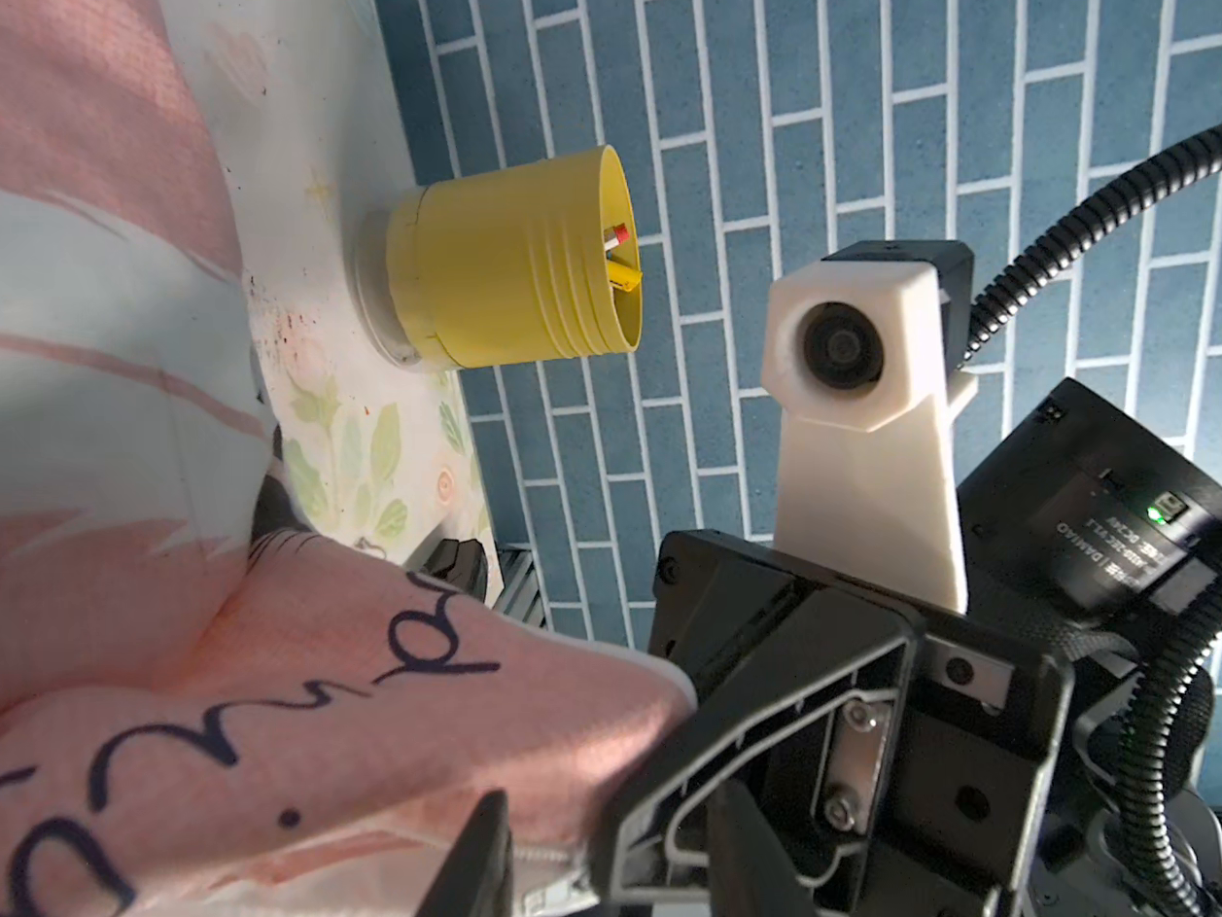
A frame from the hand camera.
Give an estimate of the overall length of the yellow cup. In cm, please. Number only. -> 16.0
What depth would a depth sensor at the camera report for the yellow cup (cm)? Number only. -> 36.8
